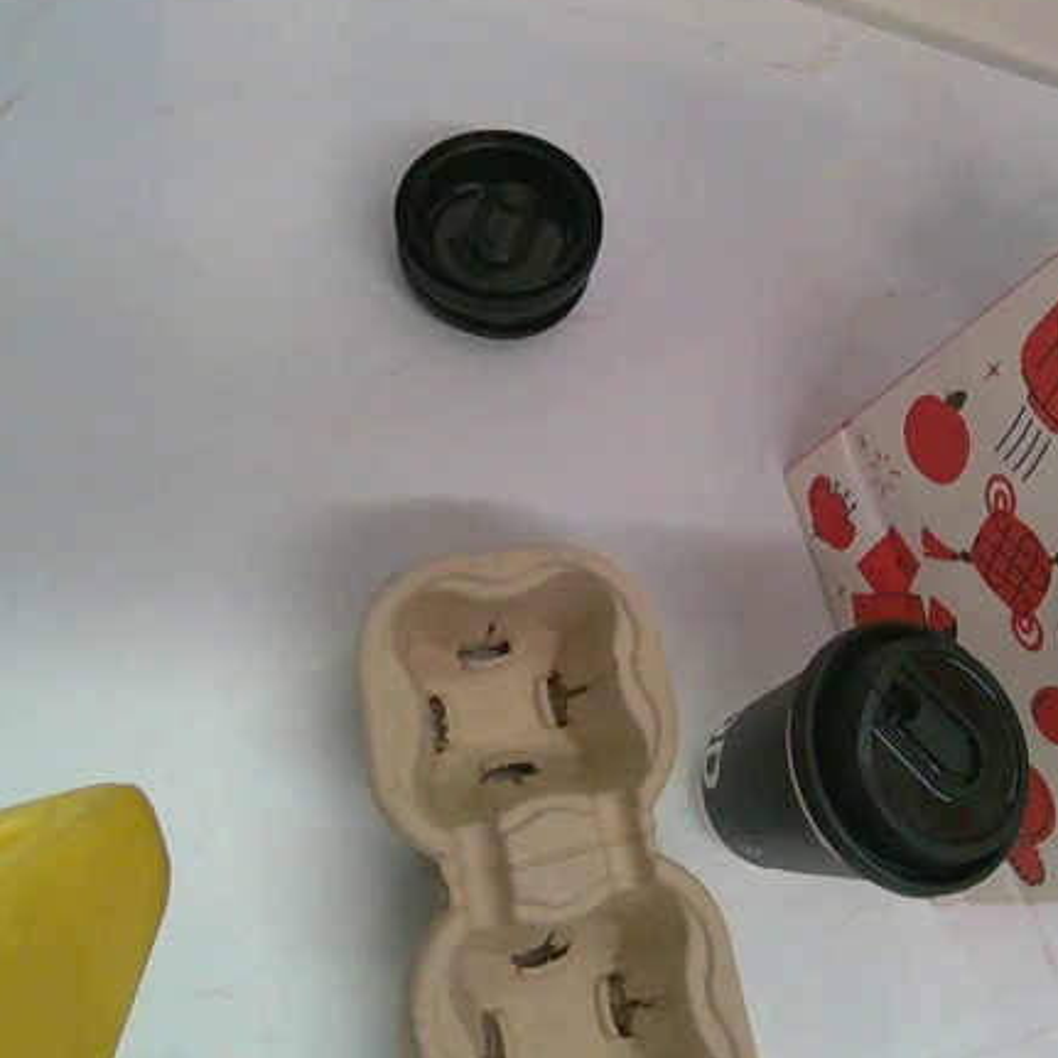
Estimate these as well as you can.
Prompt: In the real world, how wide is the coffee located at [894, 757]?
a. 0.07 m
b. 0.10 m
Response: b

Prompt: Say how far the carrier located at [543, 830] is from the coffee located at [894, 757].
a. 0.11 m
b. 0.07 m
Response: a

